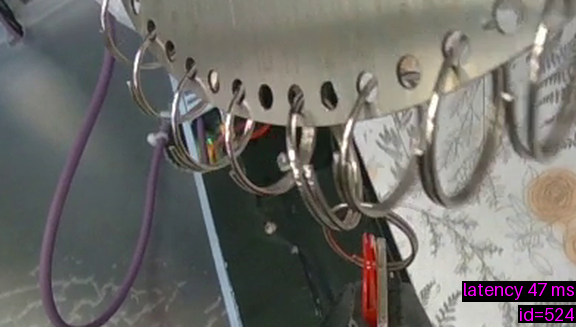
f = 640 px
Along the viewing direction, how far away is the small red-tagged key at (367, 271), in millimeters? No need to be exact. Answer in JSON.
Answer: {"value_mm": 127}
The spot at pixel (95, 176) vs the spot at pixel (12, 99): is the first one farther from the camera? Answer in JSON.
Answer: {"value": false}
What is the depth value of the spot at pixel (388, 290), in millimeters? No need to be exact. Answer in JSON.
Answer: {"value_mm": 127}
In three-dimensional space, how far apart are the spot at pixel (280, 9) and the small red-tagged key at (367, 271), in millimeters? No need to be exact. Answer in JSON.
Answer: {"value_mm": 56}
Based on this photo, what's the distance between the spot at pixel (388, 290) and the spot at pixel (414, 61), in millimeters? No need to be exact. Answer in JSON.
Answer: {"value_mm": 63}
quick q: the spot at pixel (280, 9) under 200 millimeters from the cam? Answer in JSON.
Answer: {"value": true}
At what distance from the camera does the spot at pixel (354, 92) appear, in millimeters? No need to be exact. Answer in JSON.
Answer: {"value_mm": 88}
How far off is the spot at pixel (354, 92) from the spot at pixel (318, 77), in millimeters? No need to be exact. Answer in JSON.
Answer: {"value_mm": 7}
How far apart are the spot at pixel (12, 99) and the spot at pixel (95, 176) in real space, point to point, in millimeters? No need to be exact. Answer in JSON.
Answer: {"value_mm": 177}
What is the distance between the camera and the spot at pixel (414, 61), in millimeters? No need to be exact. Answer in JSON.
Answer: {"value_mm": 78}
